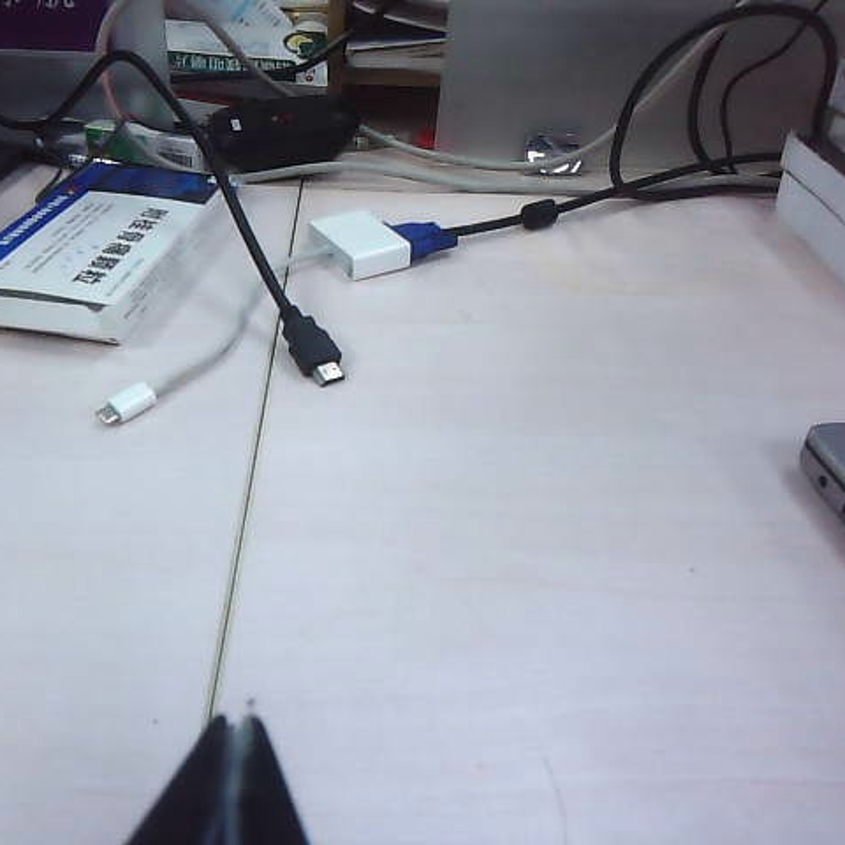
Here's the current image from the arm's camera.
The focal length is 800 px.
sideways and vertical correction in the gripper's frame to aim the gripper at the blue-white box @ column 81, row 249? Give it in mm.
left: 119 and down: 47
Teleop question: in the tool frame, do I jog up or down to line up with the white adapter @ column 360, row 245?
down
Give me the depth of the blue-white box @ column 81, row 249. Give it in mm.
430
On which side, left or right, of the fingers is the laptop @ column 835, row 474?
right
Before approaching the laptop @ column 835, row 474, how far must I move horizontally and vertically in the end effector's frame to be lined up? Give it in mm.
right: 204 and down: 84
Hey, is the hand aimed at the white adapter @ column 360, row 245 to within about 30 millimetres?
no
